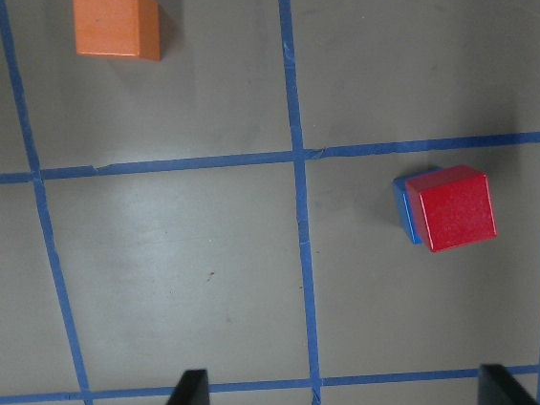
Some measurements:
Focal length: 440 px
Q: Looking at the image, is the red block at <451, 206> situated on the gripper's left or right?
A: Right
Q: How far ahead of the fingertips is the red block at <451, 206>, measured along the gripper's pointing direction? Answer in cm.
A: Approximately 17.2 cm
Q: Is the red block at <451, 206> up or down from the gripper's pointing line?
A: Up
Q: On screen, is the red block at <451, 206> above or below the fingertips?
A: Above
